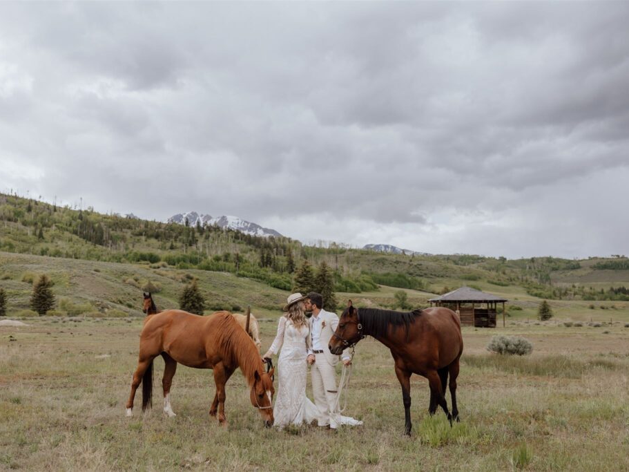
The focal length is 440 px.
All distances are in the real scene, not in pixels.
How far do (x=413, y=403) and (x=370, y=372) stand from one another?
15.4 ft

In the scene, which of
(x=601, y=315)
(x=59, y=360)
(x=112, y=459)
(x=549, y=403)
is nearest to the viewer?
(x=112, y=459)

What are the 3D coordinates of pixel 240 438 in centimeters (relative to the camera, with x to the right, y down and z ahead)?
(-110, 302, 656)

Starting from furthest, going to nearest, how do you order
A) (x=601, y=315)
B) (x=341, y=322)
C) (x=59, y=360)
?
(x=601, y=315) → (x=59, y=360) → (x=341, y=322)

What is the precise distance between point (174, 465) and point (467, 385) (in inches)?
347

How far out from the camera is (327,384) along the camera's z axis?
24.1 feet

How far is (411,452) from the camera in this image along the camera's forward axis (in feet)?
19.9

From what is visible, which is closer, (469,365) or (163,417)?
(163,417)

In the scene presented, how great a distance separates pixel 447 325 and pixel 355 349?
14.4 m

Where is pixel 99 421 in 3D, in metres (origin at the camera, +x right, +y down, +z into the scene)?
(-3.66, 3.17, 7.45)

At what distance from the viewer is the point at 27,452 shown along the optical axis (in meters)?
5.76

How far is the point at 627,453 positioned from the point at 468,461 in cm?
209

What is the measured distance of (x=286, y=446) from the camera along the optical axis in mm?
6185

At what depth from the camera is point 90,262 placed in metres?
73.0

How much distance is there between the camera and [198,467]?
17.4ft

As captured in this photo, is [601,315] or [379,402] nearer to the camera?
[379,402]

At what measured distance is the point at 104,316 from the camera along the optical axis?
42.6 meters

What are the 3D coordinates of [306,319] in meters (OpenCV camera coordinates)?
(-0.14, 1.48, 7.81)

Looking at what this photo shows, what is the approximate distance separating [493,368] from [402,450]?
980 cm

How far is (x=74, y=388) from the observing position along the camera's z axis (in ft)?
34.2

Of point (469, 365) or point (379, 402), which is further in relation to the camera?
point (469, 365)

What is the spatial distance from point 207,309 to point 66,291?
1705 cm

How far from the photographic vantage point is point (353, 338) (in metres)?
7.22
